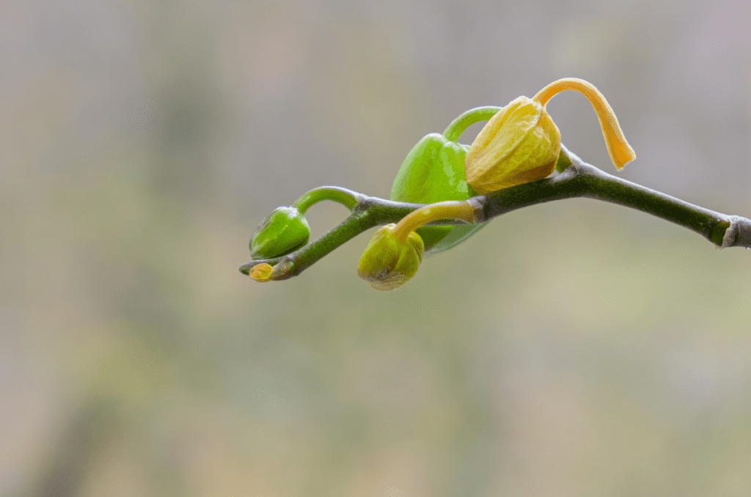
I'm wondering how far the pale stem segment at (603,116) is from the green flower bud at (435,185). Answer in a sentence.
It comes to 0.033 meters.
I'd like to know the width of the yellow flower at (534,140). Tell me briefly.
About 0.014 meters across.
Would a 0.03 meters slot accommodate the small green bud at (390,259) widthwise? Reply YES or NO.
YES
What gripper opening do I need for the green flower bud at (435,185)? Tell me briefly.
The green flower bud at (435,185): about 0.014 meters.
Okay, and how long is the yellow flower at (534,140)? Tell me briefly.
0.027 meters end to end.
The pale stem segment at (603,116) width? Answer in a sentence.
I'd say 0.003 meters.
